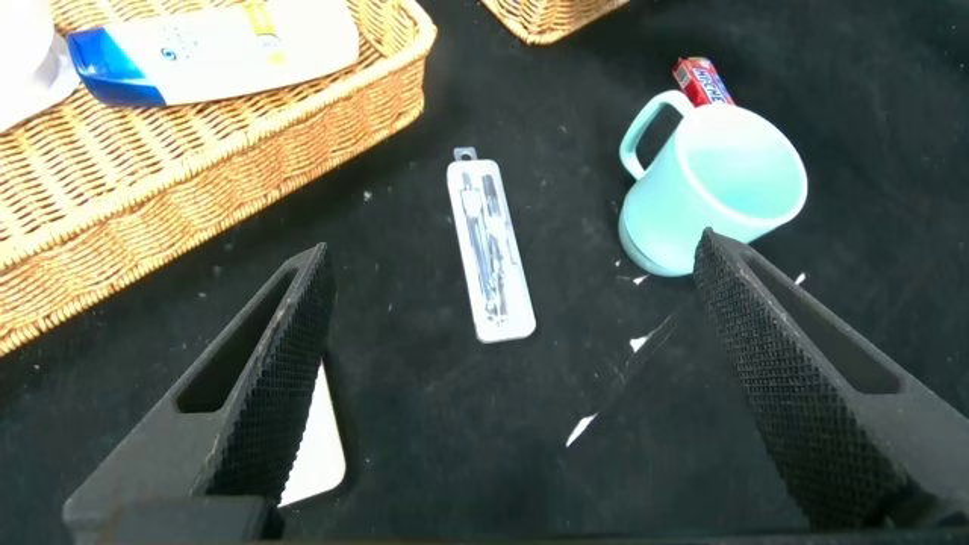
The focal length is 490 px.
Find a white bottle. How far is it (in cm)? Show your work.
Location: (214, 53)
Edge pixels: (80, 75), (357, 30)
Size in the image = sqrt((357 - 80)^2 + (75 - 30)^2) = 281 px
Physical size ≈ 16.4 cm
Distance = focal length * physical size / size in the image = 490 * 16.4 / 281 = 28.6 cm
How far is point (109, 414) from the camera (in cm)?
25.0
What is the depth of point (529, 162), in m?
0.360
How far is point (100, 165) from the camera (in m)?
0.293
